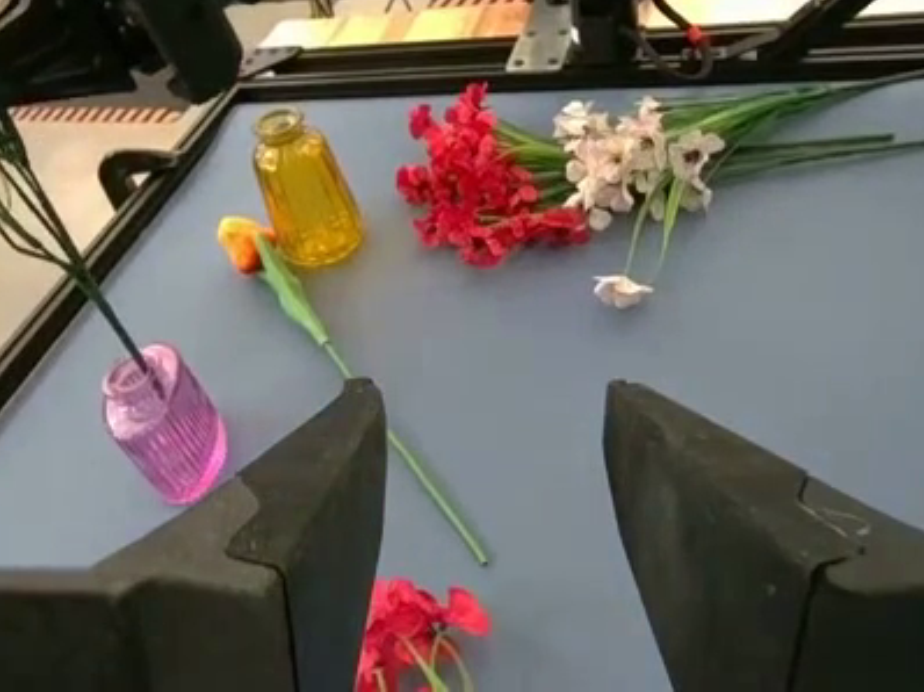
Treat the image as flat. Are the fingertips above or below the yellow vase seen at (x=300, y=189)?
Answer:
In the image, the fingertips are below the yellow vase seen at (x=300, y=189).
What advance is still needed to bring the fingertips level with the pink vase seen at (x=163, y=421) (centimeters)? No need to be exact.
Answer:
Close to 25 centimeters.
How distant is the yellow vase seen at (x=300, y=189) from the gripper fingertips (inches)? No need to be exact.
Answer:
My estimate: 17 inches.
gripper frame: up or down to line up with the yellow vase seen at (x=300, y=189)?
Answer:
The gripper should go down.
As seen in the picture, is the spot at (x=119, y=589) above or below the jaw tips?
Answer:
In the picture, the spot at (x=119, y=589) is below the jaw tips.
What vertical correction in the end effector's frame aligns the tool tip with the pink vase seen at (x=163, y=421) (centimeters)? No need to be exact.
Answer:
The gripper should go 15 centimeters down.
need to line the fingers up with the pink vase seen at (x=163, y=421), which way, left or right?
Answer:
I'd say left.
